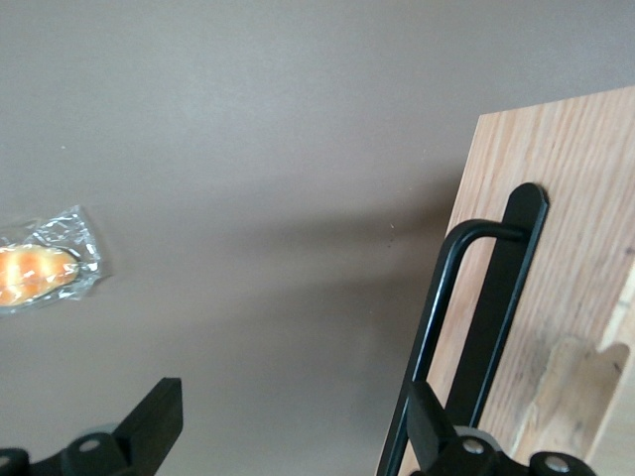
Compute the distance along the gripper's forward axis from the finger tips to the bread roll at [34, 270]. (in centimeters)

22.2 centimeters

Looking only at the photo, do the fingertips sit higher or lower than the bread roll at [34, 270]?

lower

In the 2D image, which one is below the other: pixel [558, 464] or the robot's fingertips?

pixel [558, 464]

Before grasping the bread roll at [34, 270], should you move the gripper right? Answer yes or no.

no

